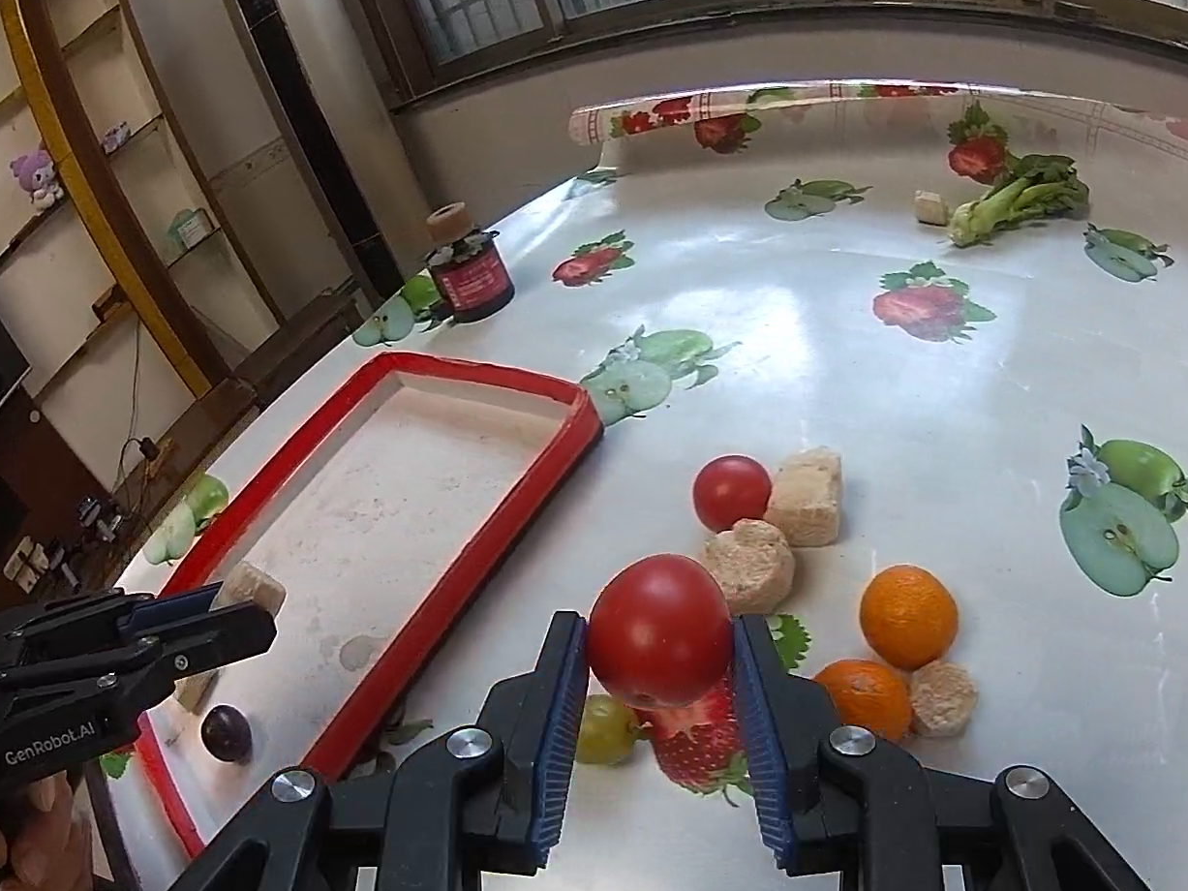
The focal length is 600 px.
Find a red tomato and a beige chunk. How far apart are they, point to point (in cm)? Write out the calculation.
Red tomato: pixel (657, 641), depth ~ 10.6 cm
Beige chunk: pixel (748, 559), depth ~ 20.8 cm
Offset across the image ~ 3.3 cm
Depth offset = 20.8 - 10.6 = 10.2 cm
Total distance = sqrt(offset across the image**2 + depth offset**2) = sqrt(3.3**2 + 10.2**2) = 10.7 cm
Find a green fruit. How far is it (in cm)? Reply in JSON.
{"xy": [1120, 537], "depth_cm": 19.2}
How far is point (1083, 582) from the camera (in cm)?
18.7
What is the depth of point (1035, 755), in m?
0.153
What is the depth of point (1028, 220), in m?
0.369
